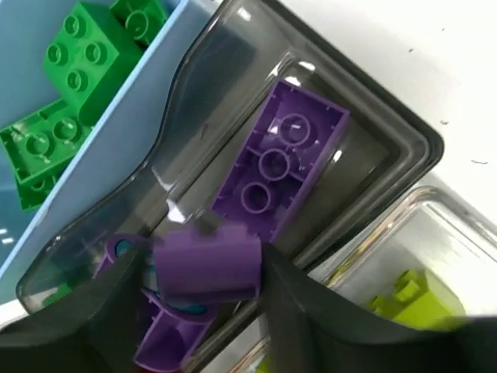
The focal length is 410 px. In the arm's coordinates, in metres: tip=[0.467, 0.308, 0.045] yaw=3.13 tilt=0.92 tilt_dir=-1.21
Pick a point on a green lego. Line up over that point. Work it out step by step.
Green lego: pixel (140, 10)
Where the gripper would land: (201, 251)
Error right in the picture ≈ -0.041 m
Error up in the picture ≈ 0.104 m
Picture right, in the arm's axes = (cos(yaw), sin(yaw)) = (cos(3.13), sin(3.13)) = (-1.000, 0.012)
Picture up, in the arm's axes = (-sin(yaw), cos(yaw)) = (-0.012, -1.000)
Move = error right * picture right + error up * picture up = -0.041 * (-1.000, 0.012) + 0.104 * (-0.012, -1.000) = (0.040, -0.104) m
New position = tip + move = (0.467, 0.308) + (0.040, -0.104) = (0.507, 0.204) m
Length of the move = sqrt(0.040^2 + (-0.104)^2) = 0.111 m
Lined up already (within 0.02 m)? 0.111 >= 0.02, so no
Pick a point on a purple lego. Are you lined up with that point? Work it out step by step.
Purple lego: pixel (287, 150)
Where the gripper would land: (201, 251)
Error right in the picture ≈ 0.025 m
Error up in the picture ≈ 0.038 m
Picture right, in the arm's axes = (cos(yaw), sin(yaw)) = (cos(3.13), sin(3.13)) = (-1.000, 0.012)
Picture up, in the arm's axes = (-sin(yaw), cos(yaw)) = (-0.012, -1.000)
Move = error right * picture right + error up * picture up = 0.025 * (-1.000, 0.012) + 0.038 * (-0.012, -1.000) = (-0.025, -0.038) m
New position = tip + move = (0.467, 0.308) + (-0.025, -0.038) = (0.442, 0.270) m
Length of the move = sqrt((-0.025)^2 + (-0.038)^2) = 0.045 m
Lined up (within 0.02 m)? 0.045 >= 0.02, so no
